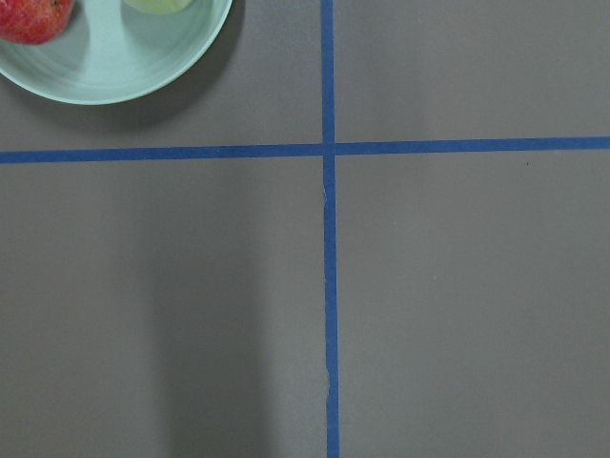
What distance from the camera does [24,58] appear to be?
35.6cm

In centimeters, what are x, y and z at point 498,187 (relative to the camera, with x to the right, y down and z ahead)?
(16.1, -3.3, 36.6)

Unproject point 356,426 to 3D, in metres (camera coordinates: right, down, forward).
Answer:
(0.043, 0.167, 0.369)

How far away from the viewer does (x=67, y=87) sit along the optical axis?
35.3 cm

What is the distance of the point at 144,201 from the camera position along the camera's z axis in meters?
0.371

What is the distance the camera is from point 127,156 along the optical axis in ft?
1.216

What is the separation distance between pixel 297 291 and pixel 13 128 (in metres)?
0.278

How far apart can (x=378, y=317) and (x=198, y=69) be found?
0.257 metres

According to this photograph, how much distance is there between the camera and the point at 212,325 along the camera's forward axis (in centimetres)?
37.1

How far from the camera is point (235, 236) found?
1.213 feet

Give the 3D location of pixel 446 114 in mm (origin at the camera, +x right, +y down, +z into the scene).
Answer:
(118, -94, 366)

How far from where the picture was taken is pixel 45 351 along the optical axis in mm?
373

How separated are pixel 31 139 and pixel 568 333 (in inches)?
18.90

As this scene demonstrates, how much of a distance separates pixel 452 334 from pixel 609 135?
0.211m

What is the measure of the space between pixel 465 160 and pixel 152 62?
0.889ft

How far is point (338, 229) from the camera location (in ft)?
1.209

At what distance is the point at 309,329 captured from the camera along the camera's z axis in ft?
1.212

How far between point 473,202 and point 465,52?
12.6cm
